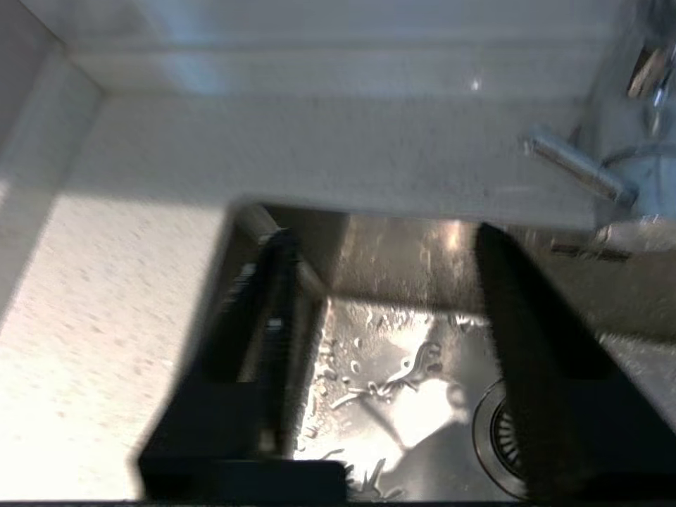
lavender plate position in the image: not in this picture
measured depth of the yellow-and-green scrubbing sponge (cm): not visible
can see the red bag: false
